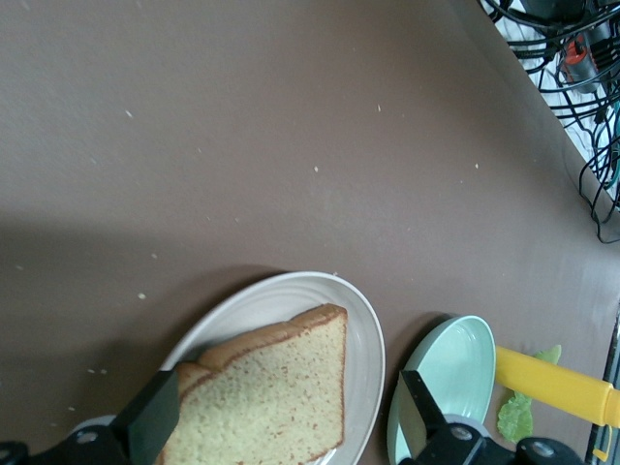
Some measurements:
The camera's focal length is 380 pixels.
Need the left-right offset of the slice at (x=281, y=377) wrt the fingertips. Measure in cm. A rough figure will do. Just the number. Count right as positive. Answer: -1
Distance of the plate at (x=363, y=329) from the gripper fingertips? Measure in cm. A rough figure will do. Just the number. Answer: 14
